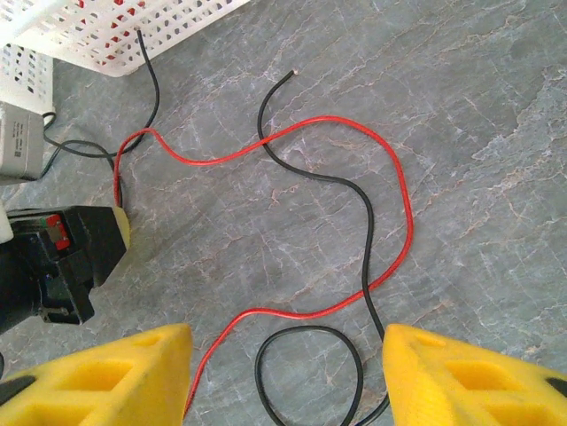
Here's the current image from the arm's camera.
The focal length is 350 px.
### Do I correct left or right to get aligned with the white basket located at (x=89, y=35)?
Left.

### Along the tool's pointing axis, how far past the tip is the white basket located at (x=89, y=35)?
23.2 cm.

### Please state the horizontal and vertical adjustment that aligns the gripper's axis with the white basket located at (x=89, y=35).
15.4 cm left, 7.8 cm up.

